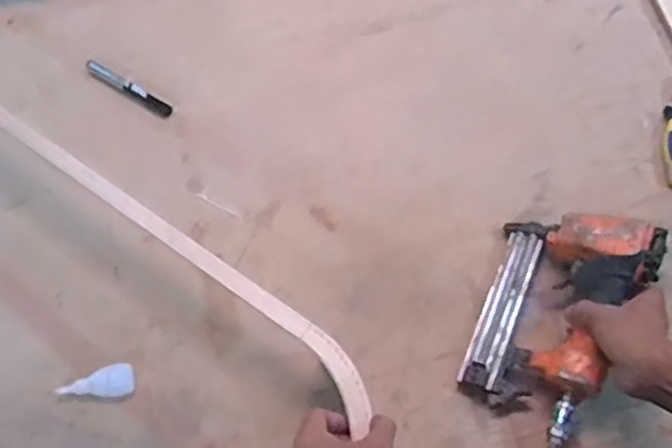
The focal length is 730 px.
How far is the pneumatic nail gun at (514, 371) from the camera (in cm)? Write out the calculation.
Edge pixels: (601, 214), (495, 408)
True size ≈ 23.2 cm
Size in the image = √((601 − 495)² + (408 − 214)²) = 221 px
Distance from the camera = focal length × true size ÷ size in the image = 730 × 23.2 ÷ 221 = 76.6 cm
